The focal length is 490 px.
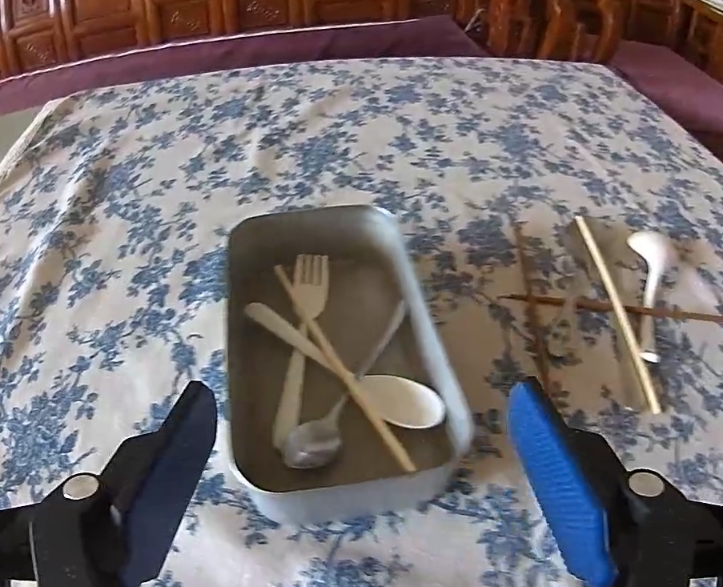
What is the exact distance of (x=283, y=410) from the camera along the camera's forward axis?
29.4 centimetres

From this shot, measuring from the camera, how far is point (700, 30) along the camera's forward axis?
3.785 ft

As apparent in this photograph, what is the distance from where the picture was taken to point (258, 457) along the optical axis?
27.6 cm

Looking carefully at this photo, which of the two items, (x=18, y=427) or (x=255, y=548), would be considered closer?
(x=255, y=548)

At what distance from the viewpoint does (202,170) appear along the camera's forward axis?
0.489m

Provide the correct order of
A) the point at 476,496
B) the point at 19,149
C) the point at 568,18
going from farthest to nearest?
the point at 568,18
the point at 19,149
the point at 476,496

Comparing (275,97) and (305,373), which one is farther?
(275,97)

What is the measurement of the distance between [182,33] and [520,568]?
1.400m

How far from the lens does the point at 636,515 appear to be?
0.234 ft

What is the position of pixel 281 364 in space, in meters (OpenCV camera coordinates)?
(-0.053, 0.048, 0.325)

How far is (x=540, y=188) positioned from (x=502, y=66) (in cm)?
36.2

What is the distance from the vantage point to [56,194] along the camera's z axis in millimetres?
465

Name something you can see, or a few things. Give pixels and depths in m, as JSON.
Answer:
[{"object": "tray", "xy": [430, 332], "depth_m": 0.294}, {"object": "bench", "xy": [192, 51], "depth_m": 1.067}, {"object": "fork", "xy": [307, 291], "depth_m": 0.358}]

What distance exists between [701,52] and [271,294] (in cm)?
161.8

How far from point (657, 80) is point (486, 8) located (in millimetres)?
476

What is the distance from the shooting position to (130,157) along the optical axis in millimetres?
512

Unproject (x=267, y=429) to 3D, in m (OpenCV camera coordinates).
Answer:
(-0.058, 0.084, 0.292)

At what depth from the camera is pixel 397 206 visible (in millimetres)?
449
